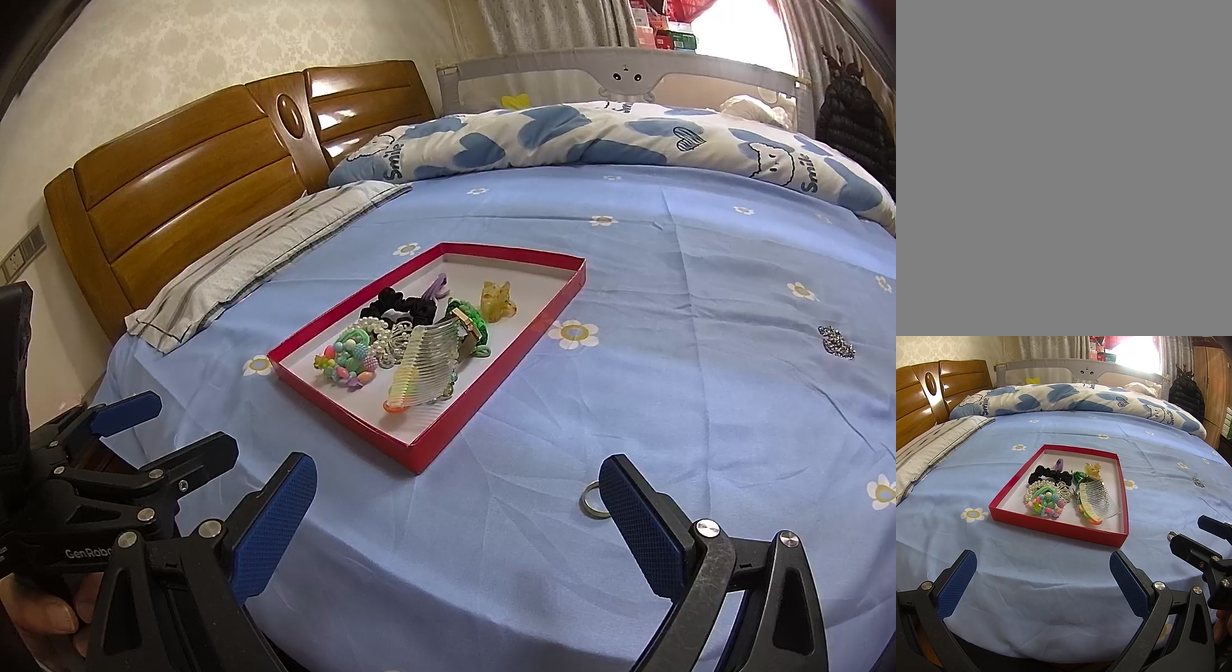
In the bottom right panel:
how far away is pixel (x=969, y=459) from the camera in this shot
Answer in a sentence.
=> I'd estimate 41.6 cm.
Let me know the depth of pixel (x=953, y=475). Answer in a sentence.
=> The camera is 35.3 cm from pixel (x=953, y=475).
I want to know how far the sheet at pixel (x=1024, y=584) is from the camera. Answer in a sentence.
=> It's 16.7 cm away.
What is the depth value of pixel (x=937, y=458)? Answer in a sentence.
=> I'd say 40.6 cm.
